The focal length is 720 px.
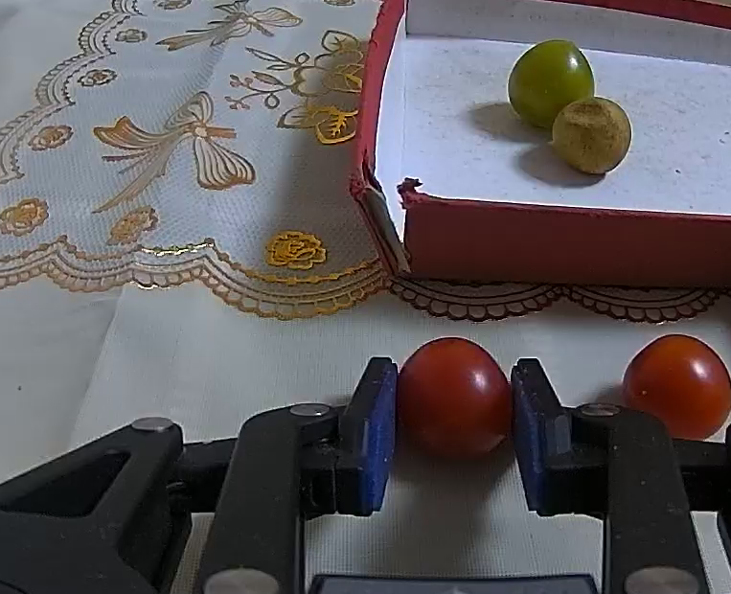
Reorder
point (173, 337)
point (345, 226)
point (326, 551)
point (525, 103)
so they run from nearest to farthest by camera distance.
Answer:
point (326, 551)
point (173, 337)
point (345, 226)
point (525, 103)

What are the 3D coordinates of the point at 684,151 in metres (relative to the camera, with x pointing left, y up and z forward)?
(-0.128, 0.057, 0.266)

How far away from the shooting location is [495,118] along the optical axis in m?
0.277

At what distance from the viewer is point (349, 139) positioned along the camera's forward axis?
26.2cm

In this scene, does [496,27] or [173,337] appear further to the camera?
[496,27]

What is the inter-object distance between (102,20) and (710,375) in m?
0.339

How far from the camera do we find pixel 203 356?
7.09 inches

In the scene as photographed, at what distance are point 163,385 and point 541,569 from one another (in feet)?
0.319

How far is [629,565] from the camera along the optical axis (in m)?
0.066

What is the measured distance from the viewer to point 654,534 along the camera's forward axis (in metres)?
0.071

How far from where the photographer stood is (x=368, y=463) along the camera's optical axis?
107mm

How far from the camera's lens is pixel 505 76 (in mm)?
305

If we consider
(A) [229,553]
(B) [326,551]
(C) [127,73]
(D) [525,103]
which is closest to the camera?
(A) [229,553]

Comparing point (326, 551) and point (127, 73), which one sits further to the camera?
point (127, 73)

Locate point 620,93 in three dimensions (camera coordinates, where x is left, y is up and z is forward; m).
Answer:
(-0.114, 0.091, 0.300)

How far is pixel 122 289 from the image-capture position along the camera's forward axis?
197mm

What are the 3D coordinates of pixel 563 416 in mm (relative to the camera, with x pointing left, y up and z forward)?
(-32, -20, 113)

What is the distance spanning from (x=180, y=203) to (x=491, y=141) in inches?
4.62

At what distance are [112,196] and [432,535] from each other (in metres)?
0.155

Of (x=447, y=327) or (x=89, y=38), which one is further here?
(x=89, y=38)

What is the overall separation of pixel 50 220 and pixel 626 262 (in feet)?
0.591

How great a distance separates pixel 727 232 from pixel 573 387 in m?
0.062

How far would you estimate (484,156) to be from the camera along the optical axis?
0.254 m
